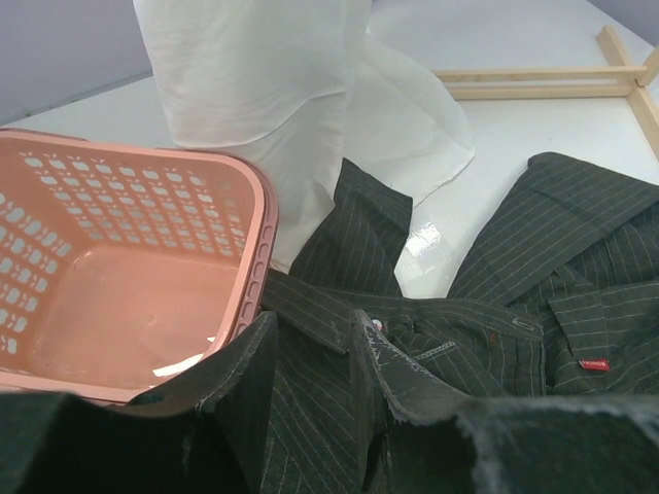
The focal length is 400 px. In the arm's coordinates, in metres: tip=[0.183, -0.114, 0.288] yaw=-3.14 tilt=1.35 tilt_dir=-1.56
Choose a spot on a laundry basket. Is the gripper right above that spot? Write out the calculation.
Laundry basket: pixel (136, 249)
Going straight down, the gripper lands at: (325, 405)
Offset right in the image ≈ -0.226 m
Offset up in the image ≈ 0.180 m
Image right, in the arm's axes = (cos(yaw), sin(yaw)) = (cos(-3.14), sin(-3.14)) = (-1.000, -0.002)
Image up, in the arm's axes = (-sin(yaw), cos(yaw)) = (0.002, -1.000)
Move = offset right × image right + offset up × image up = -0.226 × (-1.000, -0.002) + 0.180 × (0.002, -1.000) = (0.226, -0.180) m
Goal = tip + move = (0.183, -0.114) + (0.226, -0.180) = (0.409, -0.294) m
Distance to move = √(0.226² + (-0.180)²) = 0.289 m
Lined up (within 0.02 m)? 0.289 ≥ 0.02, so no
